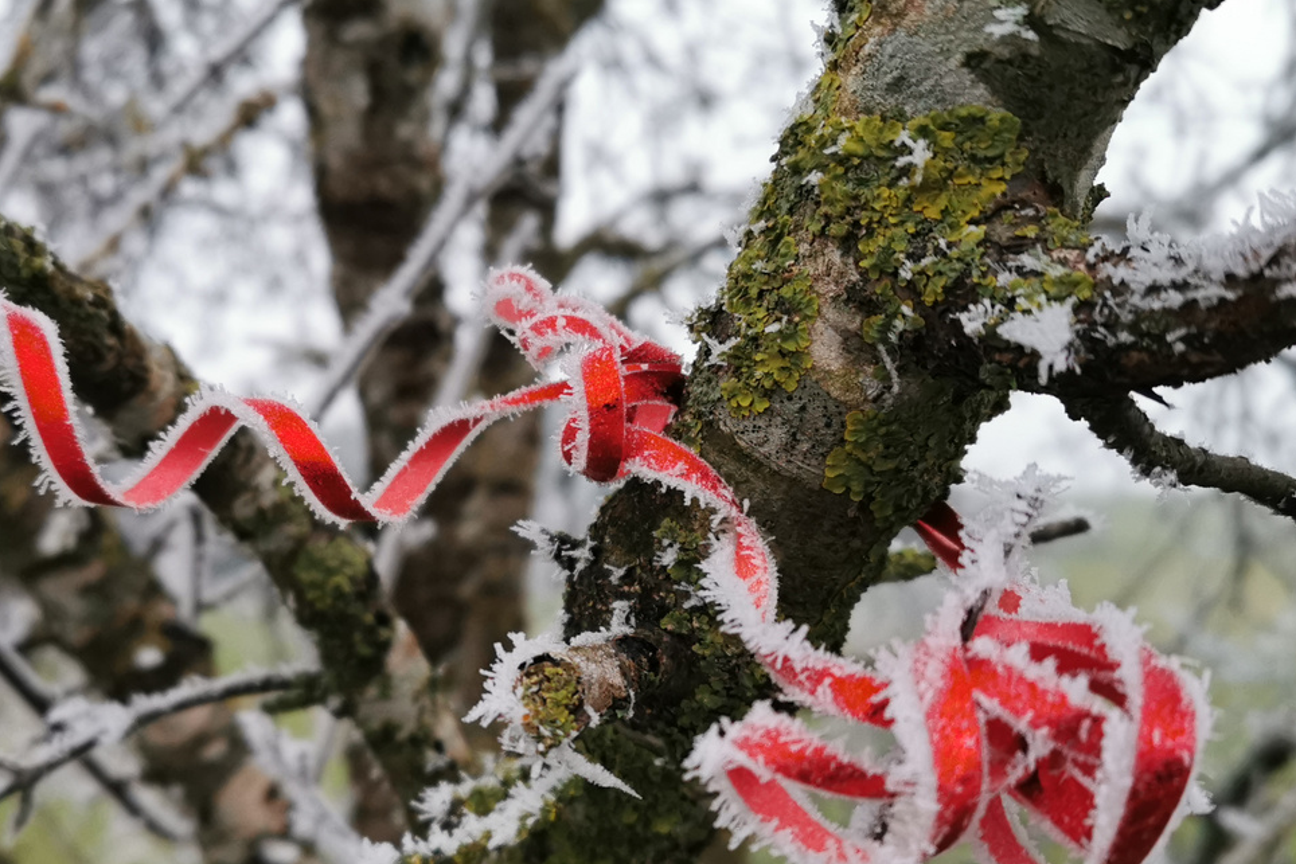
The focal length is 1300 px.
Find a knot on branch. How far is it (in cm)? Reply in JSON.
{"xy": [577, 687], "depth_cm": 18.3}
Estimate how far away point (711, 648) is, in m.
0.199
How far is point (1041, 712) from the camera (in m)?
0.177
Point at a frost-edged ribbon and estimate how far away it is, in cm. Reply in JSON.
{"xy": [953, 694], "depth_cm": 17.4}
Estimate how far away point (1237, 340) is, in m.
0.153
